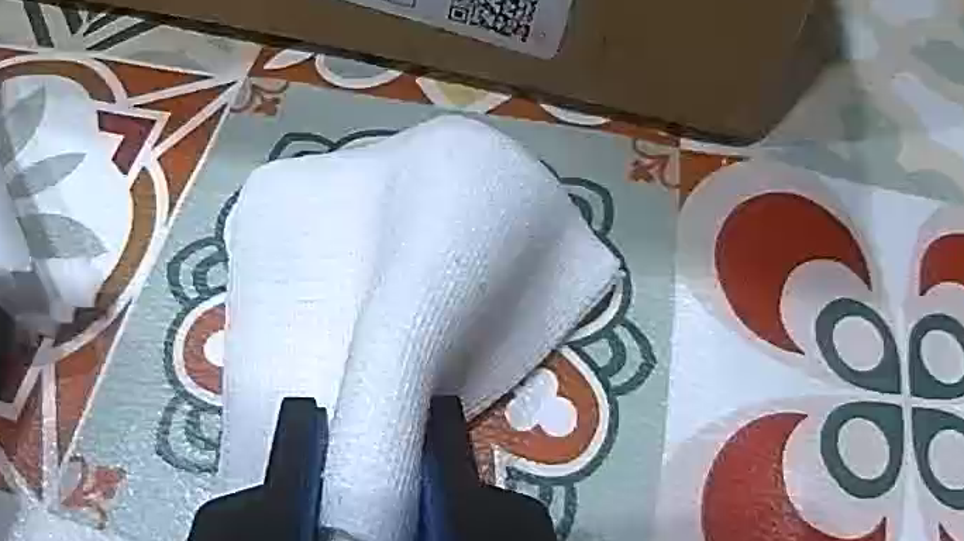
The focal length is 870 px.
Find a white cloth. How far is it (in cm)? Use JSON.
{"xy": [420, 265], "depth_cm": 12.7}
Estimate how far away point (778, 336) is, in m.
0.14
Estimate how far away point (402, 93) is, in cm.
17.5
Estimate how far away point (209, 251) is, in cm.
15.1
